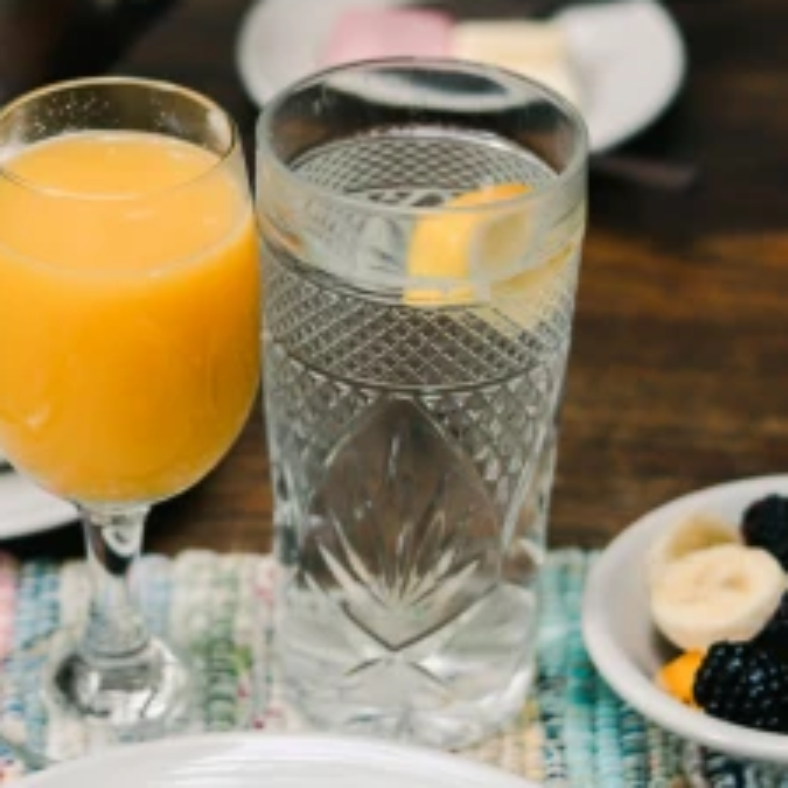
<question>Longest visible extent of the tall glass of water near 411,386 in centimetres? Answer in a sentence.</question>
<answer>The length of the tall glass of water near 411,386 is about 17.6 centimeters.</answer>
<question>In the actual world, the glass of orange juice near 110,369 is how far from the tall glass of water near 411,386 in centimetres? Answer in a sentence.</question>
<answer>In the real scene, the glass of orange juice near 110,369 and the tall glass of water near 411,386 are separated by 9.0 centimeters, point to point.</answer>
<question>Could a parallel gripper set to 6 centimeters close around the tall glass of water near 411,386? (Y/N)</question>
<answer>N</answer>
